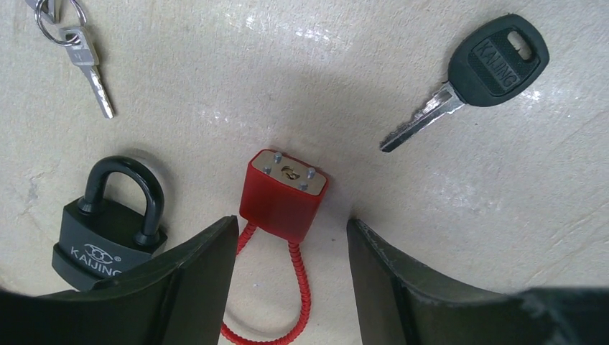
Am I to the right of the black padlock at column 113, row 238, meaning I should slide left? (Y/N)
Y.

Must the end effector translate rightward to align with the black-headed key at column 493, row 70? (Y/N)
Y.

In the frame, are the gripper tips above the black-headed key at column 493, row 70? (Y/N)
N.

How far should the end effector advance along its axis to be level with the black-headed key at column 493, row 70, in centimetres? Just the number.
1.6

